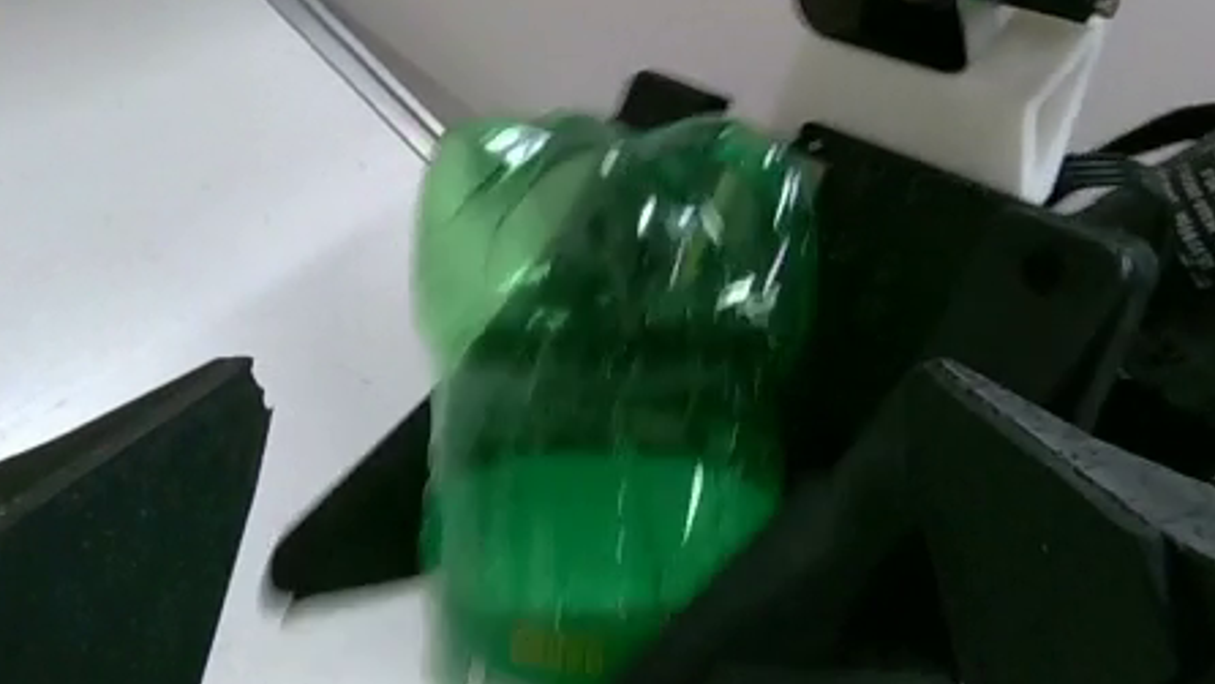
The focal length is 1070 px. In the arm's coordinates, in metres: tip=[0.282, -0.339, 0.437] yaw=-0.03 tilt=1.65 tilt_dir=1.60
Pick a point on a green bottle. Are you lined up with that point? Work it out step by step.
Green bottle: at (611, 276)
Where the gripper would land if it went straight down: (525, 434)
Error right in the picture ≈ 0.002 m
Error up in the picture ≈ 0.018 m
Picture right, in the arm's axes = (cos(yaw), sin(yaw)) = (cos(-0.03), sin(-0.03)) = (1.000, -0.030)
Picture up, in the arm's axes = (-sin(yaw), cos(yaw)) = (0.030, 1.000)
Move = error right × picture right + error up × picture up = 0.002 × (1.000, -0.030) + 0.018 × (0.030, 1.000) = (0.003, 0.018) m
Goal = tip + move = (0.282, -0.339) + (0.003, 0.018) = (0.285, -0.321) m
Distance to move = √(0.003² + 0.018²) = 0.018 m
Lined up (within 0.02 m)? 0.018 < 0.02, so yes
